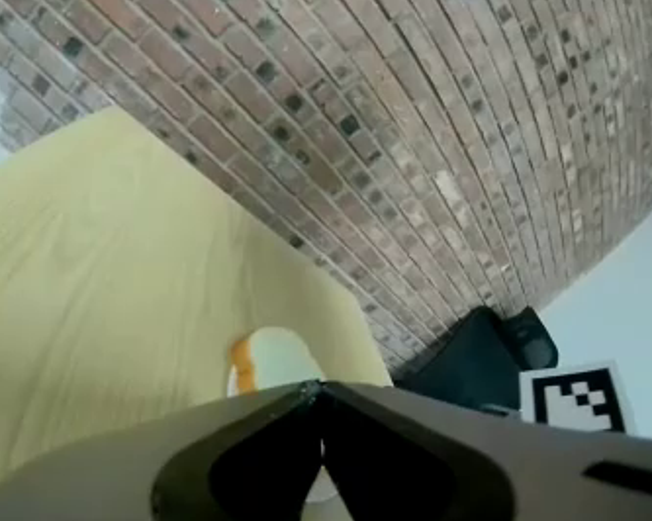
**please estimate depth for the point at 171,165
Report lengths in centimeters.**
Approx. 40.0 cm.

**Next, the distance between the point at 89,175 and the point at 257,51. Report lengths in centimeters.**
Approx. 45.2 cm.

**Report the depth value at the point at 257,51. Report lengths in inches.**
Approx. 20.3 in.

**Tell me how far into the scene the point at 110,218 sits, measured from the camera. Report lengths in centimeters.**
Approx. 24.4 cm.

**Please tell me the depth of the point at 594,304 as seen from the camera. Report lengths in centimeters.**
Approx. 120.5 cm.

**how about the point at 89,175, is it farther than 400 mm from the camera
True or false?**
False.

